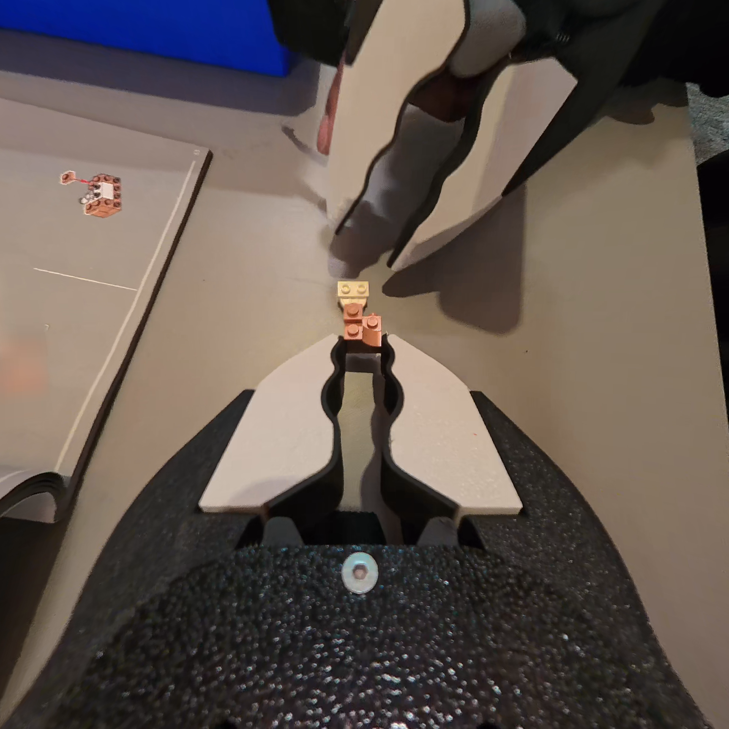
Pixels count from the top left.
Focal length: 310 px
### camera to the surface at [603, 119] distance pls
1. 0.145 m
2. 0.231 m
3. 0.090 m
2

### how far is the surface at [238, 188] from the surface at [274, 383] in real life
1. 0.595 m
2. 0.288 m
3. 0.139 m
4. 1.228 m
3

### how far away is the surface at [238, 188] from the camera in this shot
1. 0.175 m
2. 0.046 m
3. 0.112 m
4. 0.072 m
1

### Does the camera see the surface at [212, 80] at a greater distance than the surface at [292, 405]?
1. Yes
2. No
1

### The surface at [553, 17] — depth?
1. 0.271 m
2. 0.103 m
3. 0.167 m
2

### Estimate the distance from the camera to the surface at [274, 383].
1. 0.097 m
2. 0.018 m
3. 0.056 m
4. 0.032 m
1

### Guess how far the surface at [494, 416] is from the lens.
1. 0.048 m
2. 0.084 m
2

